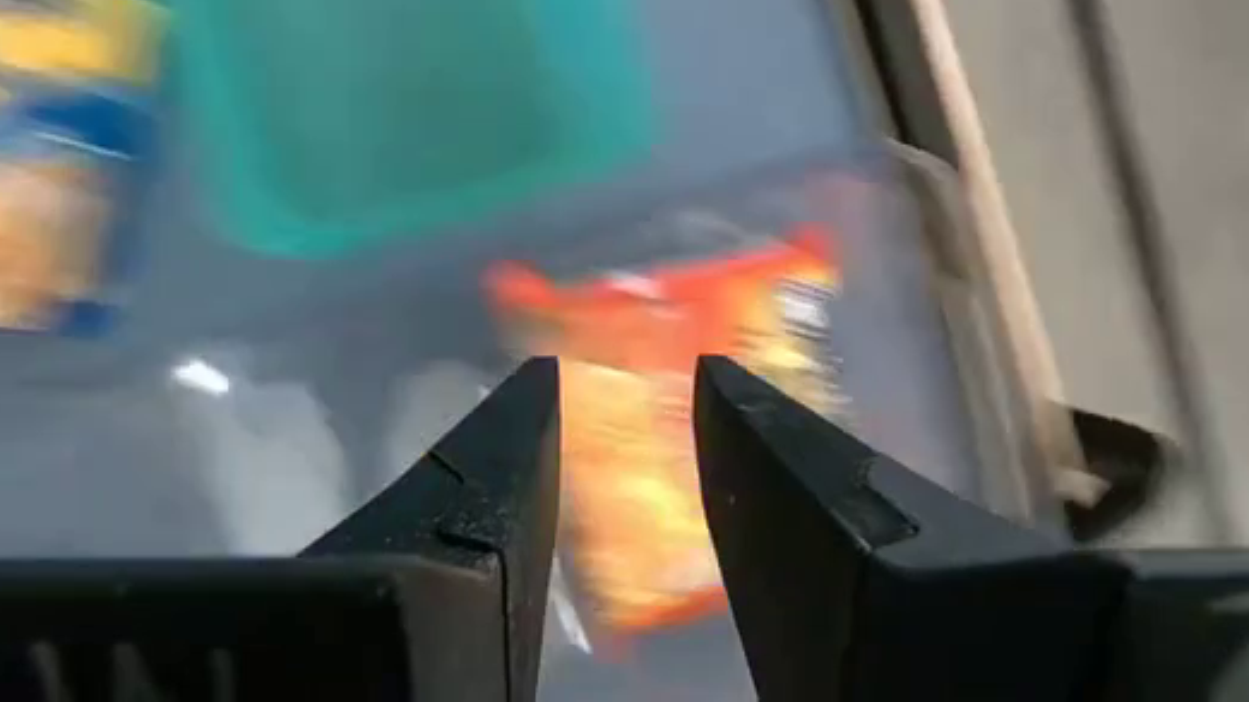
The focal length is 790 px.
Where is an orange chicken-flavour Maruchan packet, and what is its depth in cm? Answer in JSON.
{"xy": [625, 325], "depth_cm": 25.3}
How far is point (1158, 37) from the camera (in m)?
1.47
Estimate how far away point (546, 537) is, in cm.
8.1
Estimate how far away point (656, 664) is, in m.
0.30
